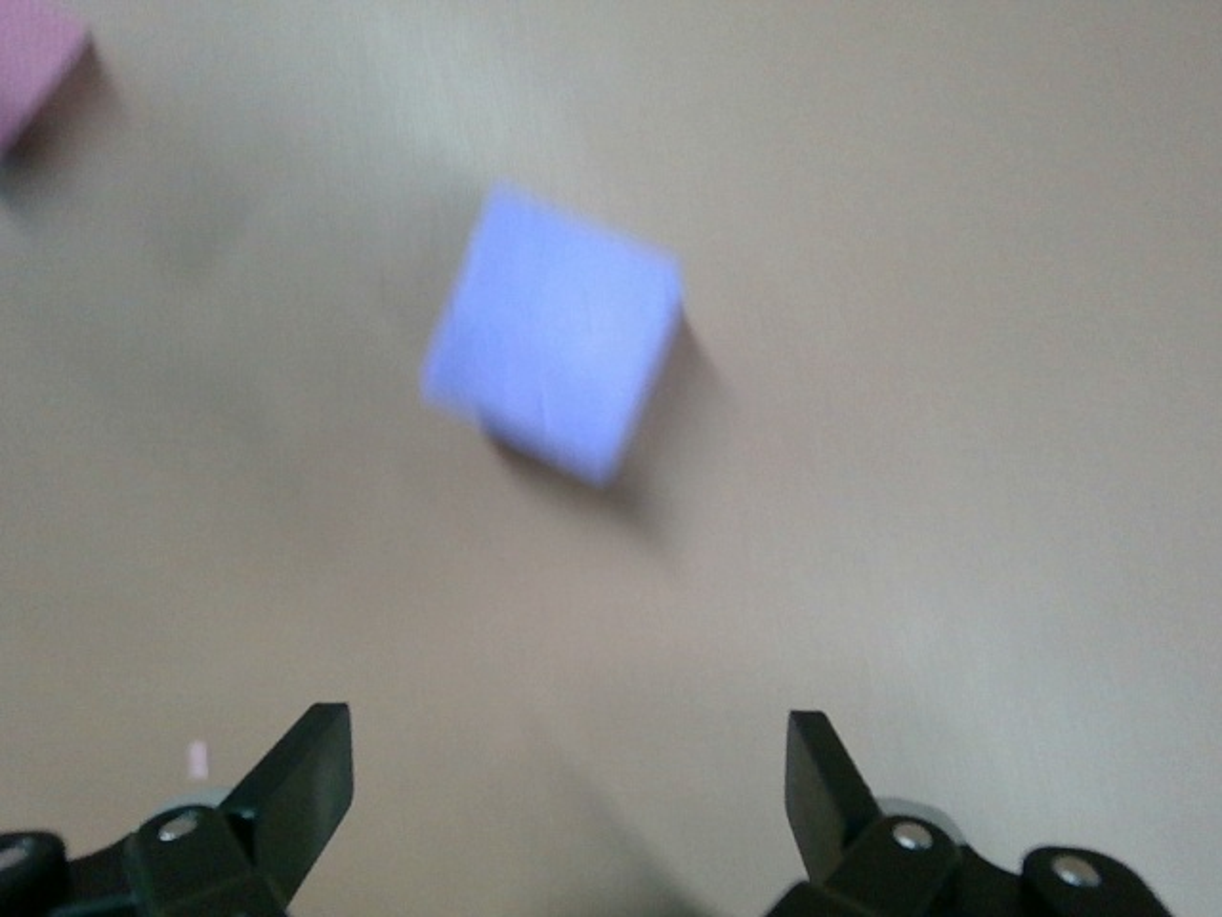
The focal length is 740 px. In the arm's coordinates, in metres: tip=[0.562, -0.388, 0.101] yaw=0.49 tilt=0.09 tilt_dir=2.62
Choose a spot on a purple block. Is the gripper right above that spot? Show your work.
Purple block: pixel (558, 325)
Where the gripper would land: (604, 633)
Error right in the picture ≈ -0.007 m
Error up in the picture ≈ 0.102 m
Picture right, in the arm's axes = (cos(yaw), sin(yaw)) = (cos(0.49), sin(0.49)) = (0.882, 0.471)
Picture up, in the arm's axes = (-sin(yaw), cos(yaw)) = (-0.471, 0.882)
Move = error right × picture right + error up × picture up = -0.007 × (0.882, 0.471) + 0.102 × (-0.471, 0.882) = (-0.054, 0.087) m
Goal = tip + move = (0.562, -0.388) + (-0.054, 0.087) = (0.508, -0.301) m
Distance to move = √((-0.054)² + 0.087²) = 0.102 m
Lined up (within 0.02 m)? 0.102 ≥ 0.02, so no
